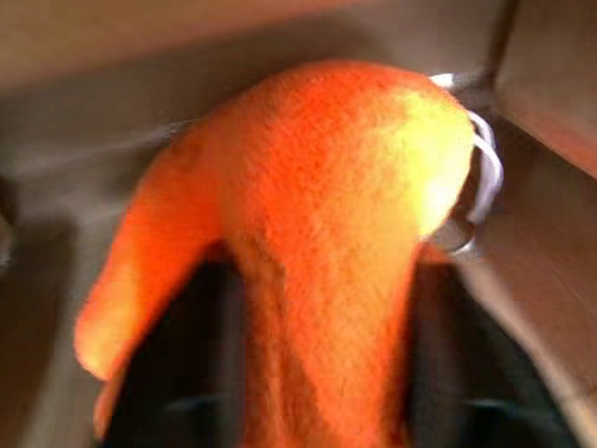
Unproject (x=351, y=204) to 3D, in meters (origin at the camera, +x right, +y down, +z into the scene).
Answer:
(0.009, -0.003, 0.078)

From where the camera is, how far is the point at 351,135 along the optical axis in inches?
3.20

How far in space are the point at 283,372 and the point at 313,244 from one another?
0.067 ft

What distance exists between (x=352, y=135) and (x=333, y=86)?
0.039ft

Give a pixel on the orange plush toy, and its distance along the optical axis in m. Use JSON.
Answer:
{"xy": [308, 265], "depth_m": 0.075}

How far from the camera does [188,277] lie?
7.9cm

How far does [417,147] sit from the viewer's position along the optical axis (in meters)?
0.09

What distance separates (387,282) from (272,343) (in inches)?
0.81

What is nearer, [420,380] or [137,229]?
[420,380]

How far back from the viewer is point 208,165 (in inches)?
3.79

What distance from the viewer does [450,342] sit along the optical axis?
70mm

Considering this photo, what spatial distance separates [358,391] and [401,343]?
10 millimetres

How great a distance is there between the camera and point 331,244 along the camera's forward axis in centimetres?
7.6

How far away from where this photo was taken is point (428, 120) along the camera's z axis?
0.291 ft

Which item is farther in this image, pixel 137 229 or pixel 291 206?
pixel 137 229

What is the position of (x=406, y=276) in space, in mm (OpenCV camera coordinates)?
(18, 8, 79)

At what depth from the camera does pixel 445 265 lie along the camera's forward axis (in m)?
0.08
